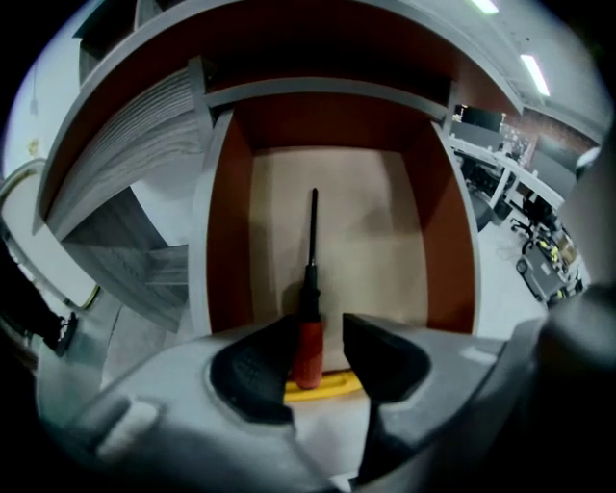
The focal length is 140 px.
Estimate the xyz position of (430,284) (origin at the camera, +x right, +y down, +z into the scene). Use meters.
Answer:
(0.122, 0.043, 0.124)

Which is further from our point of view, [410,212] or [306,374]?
[410,212]

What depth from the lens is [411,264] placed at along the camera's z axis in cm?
13.0

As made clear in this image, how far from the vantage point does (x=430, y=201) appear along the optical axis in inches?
4.79

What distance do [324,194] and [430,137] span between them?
5.09 inches

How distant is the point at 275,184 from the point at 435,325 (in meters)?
0.223

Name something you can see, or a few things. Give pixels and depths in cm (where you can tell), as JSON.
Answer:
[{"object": "screwdriver", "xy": [311, 288], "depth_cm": 11.6}, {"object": "drawer", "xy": [218, 231]}]

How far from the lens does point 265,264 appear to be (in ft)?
0.400

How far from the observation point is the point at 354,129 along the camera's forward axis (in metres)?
0.119

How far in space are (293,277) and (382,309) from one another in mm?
89

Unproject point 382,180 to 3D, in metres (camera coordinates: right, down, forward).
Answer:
(0.074, -0.067, 0.140)

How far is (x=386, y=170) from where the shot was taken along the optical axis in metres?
0.142

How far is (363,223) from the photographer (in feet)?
0.433

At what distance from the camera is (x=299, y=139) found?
0.128 metres

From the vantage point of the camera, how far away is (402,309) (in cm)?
12.3

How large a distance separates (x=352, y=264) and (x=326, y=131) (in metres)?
0.130
